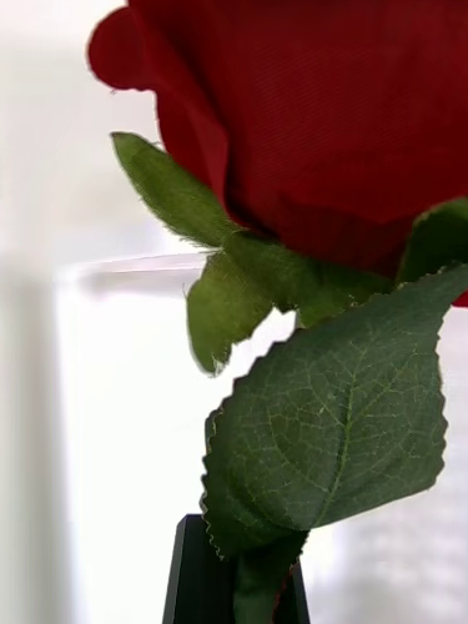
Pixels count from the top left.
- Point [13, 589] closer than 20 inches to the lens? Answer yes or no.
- Yes
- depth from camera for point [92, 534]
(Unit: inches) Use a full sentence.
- Looking through the camera, point [92, 534] is about 12.4 inches away.
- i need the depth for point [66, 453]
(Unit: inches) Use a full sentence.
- The camera is separated from point [66, 453] by 11.8 inches.
